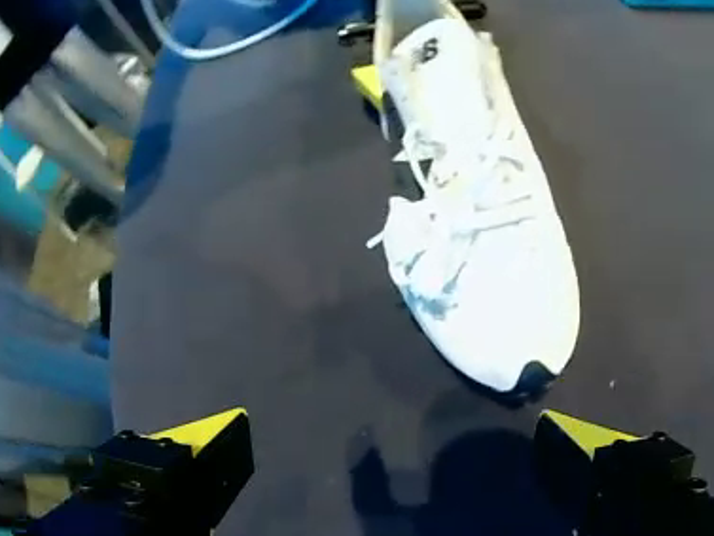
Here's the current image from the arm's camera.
Question: For this photo, is point [324, 451] or point [436, 118] closer to the camera?
Answer: Should be point [436, 118].

Question: For this photo, is the shoe at pixel [481, 216] or point [63, 190] closer to the camera?
Answer: Should be the shoe at pixel [481, 216].

Question: For this photo, is point [108, 40] or point [389, 502] closer to the camera?
Answer: Should be point [389, 502].

